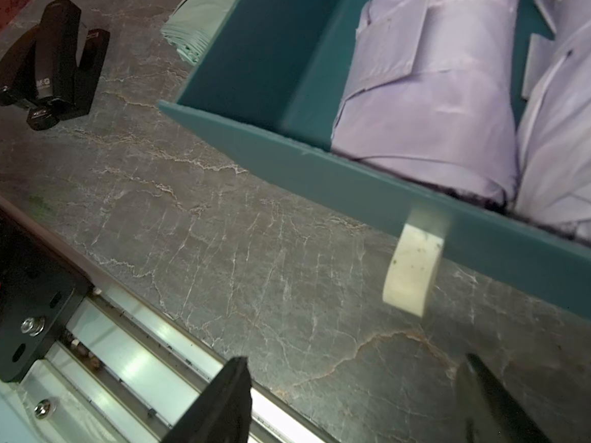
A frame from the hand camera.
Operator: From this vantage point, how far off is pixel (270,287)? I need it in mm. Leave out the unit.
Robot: 228
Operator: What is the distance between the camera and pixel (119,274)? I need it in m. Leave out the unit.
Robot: 0.275
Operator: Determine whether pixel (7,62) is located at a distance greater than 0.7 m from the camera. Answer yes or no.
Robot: no
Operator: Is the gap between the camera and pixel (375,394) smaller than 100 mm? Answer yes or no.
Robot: no
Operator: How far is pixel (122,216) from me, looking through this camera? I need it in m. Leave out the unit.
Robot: 0.291
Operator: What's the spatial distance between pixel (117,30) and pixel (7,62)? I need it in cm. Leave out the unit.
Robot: 9.8
